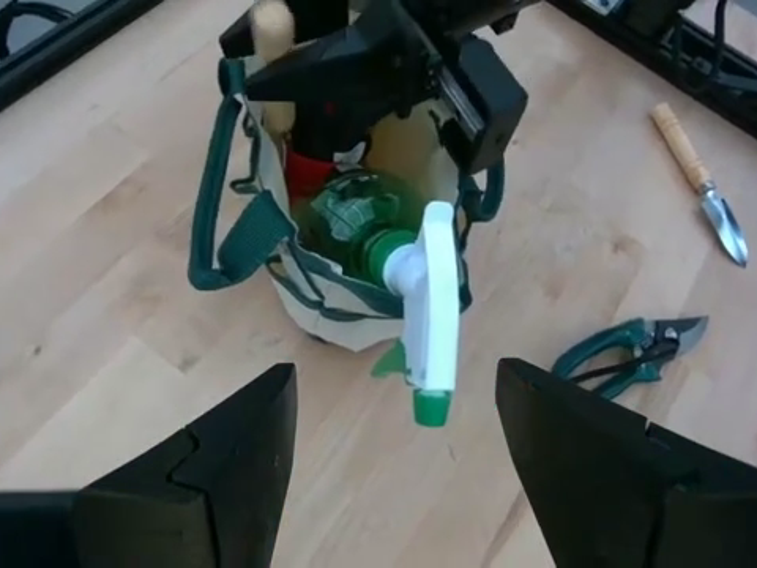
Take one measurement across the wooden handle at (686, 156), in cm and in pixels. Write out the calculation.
True size ≈ 9.2 cm
Edge pixels: (656, 105), (704, 185)
Size in the image = √((704 − 656)² + (185 − 105)²) = 93 px
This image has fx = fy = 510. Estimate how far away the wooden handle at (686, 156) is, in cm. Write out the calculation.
Depth = focal length × true size / size in the image = 510 × 9.2 / 93 = 50.5 cm
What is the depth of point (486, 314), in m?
0.399
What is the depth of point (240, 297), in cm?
37.1
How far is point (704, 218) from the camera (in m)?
0.469
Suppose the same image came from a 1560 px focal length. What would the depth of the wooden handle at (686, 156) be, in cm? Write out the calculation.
Depth = focal length × true size / size in the image = 1560 × 9.2 / 93 = 154.3 cm
